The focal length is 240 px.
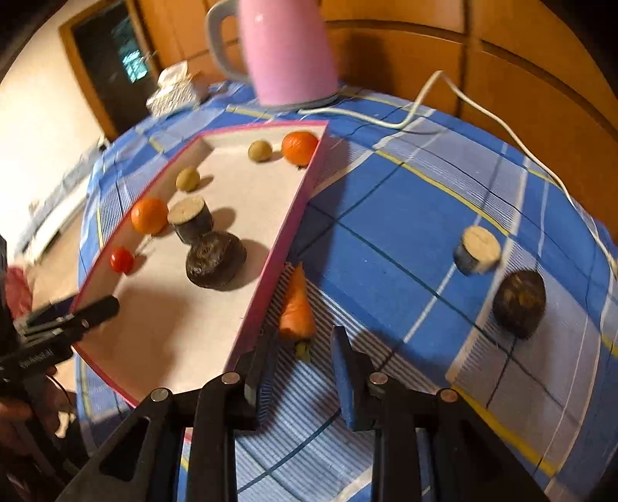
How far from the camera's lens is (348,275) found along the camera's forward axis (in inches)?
6.33

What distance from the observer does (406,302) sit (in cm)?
14.6

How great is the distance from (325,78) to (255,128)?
0.523 ft

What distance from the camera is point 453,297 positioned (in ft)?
0.469

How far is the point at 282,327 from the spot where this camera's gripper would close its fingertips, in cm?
1.4

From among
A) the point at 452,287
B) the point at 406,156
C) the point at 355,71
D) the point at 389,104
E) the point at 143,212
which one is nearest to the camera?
the point at 452,287

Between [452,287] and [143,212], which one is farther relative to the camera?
[143,212]

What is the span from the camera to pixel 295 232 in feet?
0.575

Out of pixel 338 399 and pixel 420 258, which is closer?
pixel 338 399

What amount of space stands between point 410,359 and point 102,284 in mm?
275

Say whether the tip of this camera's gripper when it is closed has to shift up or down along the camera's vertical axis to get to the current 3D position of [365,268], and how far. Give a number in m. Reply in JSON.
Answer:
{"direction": "up", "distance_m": 0.037}

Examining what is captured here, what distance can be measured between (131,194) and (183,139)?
0.508ft

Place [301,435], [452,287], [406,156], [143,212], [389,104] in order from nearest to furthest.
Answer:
[301,435]
[452,287]
[143,212]
[406,156]
[389,104]

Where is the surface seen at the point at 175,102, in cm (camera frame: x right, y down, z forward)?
(-37.4, -48.0, 48.4)

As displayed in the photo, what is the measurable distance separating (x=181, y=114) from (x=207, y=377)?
27.37 inches

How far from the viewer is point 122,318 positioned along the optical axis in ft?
0.527

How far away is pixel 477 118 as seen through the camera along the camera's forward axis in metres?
0.254

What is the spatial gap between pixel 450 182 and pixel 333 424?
0.238 meters

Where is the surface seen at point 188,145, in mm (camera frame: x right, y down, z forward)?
(-155, -165, 260)

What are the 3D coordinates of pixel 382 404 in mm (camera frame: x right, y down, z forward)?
(24, 42, 62)

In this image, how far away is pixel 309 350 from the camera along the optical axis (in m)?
0.134

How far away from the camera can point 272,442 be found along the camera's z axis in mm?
108

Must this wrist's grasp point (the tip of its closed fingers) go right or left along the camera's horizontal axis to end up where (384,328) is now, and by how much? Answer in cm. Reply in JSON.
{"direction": "right", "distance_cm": 4.8}

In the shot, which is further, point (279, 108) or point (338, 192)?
point (279, 108)

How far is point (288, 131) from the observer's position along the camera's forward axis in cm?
24.2

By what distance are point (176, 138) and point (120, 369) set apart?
17.36 inches

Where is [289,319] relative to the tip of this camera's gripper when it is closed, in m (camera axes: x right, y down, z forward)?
(-0.010, -0.008, 0.002)
